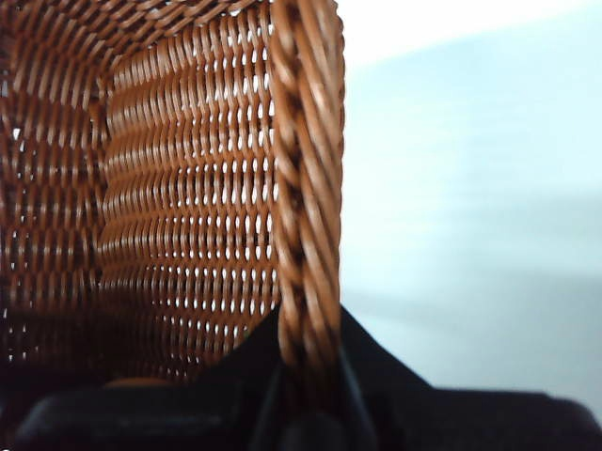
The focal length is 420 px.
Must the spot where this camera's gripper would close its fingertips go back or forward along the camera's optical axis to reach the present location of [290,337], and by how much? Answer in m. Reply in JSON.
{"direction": "back", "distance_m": 0.027}

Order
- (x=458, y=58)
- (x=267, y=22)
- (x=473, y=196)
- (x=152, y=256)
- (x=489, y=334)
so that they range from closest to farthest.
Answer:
(x=267, y=22)
(x=152, y=256)
(x=489, y=334)
(x=473, y=196)
(x=458, y=58)

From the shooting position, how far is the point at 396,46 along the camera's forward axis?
338 mm

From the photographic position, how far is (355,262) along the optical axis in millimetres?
295

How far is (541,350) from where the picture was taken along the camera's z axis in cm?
21.8

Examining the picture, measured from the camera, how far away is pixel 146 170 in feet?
0.709

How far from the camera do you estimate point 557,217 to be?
9.21 inches

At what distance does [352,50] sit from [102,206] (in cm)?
24.1

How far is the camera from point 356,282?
29.0 cm

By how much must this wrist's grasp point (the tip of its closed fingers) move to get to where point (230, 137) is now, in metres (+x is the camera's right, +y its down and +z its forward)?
(-0.035, -0.068, 0.063)

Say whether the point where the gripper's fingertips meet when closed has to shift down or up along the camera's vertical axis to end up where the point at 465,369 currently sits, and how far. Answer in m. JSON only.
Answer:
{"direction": "down", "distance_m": 0.051}

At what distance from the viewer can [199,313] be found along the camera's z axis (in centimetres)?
19.0

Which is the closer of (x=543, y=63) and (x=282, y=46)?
(x=282, y=46)

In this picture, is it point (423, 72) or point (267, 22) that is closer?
point (267, 22)

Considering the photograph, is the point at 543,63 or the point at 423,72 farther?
the point at 423,72

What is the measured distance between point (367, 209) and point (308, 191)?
21.5 centimetres

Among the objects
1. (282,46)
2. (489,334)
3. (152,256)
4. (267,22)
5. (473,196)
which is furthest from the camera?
(473,196)

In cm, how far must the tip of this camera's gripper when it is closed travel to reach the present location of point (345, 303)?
17.0

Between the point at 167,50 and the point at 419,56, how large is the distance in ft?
0.638

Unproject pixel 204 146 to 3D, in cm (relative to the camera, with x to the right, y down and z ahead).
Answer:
(-4.7, -3.6, 19.4)

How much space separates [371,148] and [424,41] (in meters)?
0.092

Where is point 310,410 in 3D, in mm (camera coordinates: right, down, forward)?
(1, 41, 93)

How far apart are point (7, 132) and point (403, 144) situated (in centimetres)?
23.8

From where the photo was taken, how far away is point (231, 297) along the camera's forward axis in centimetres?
18.1

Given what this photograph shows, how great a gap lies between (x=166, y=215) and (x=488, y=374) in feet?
0.612

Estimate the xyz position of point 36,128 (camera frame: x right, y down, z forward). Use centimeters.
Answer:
(-14.2, -5.0, 22.2)

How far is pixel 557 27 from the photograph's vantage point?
0.883 ft
